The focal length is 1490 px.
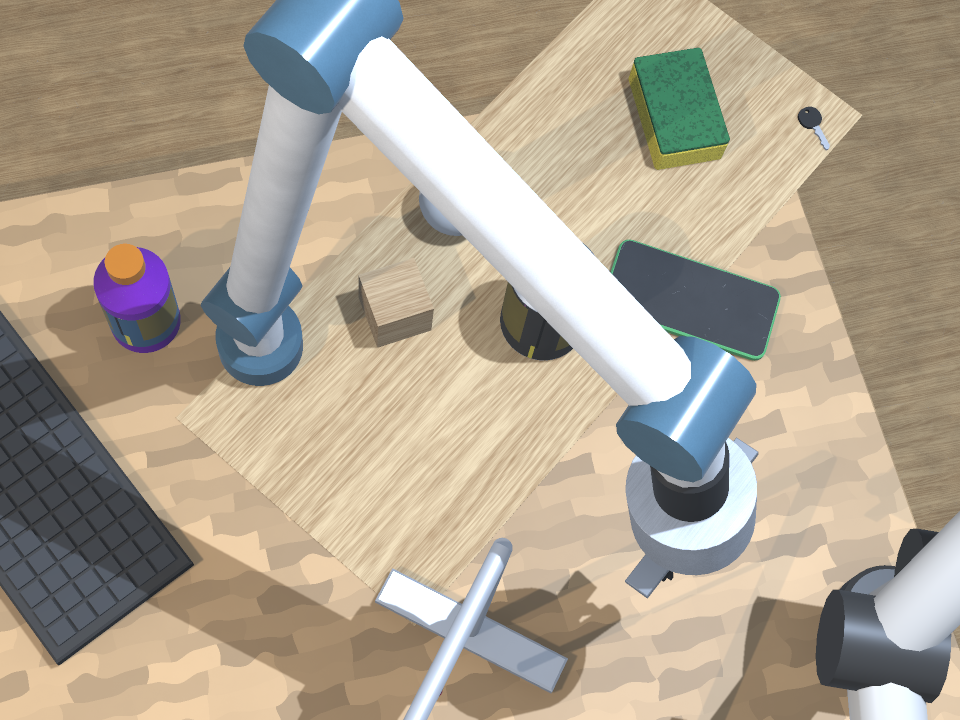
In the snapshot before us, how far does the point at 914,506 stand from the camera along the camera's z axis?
2.19 m

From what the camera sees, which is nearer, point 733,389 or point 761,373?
point 733,389

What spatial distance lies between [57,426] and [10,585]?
13.5 centimetres

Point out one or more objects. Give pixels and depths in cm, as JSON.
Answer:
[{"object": "phone", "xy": [699, 298], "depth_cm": 132.6}, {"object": "bottle", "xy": [137, 298], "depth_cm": 119.1}]

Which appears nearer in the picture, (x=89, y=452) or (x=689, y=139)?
(x=89, y=452)

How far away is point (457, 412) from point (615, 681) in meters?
0.26

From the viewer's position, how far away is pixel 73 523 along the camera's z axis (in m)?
1.21

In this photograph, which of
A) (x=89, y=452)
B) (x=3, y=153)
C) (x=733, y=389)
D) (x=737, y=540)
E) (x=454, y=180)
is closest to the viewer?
(x=454, y=180)

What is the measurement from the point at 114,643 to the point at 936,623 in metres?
0.64

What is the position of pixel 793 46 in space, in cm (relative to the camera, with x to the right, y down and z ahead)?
(51.6, -51.6, 245.9)

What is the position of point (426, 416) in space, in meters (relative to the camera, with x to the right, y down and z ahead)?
(-0.046, 0.048, 1.278)

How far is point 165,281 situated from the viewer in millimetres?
1208

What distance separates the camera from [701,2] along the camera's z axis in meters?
1.45

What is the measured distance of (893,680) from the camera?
95.1 centimetres

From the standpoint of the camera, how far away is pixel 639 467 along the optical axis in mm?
953

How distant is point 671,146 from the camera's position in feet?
4.42

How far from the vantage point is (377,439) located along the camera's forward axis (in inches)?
49.89

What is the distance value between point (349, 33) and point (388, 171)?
63.4 centimetres
